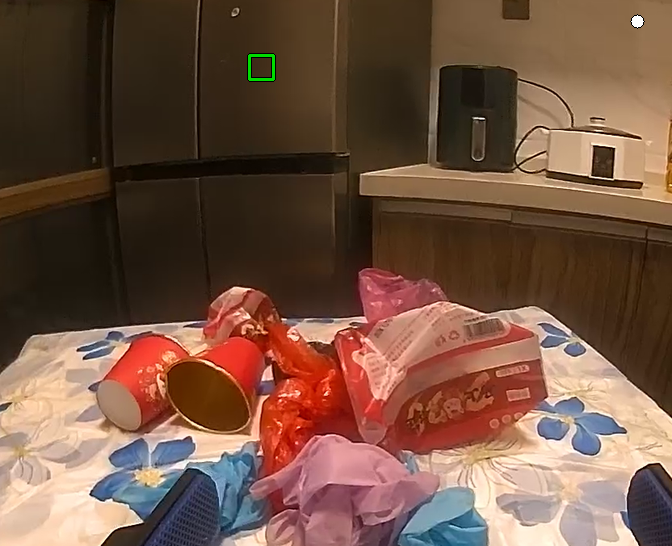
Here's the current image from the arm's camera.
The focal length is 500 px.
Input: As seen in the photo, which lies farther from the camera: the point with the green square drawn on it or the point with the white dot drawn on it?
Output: point with the white dot drawn on it
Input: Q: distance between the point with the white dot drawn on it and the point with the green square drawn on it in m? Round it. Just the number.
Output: 1.14
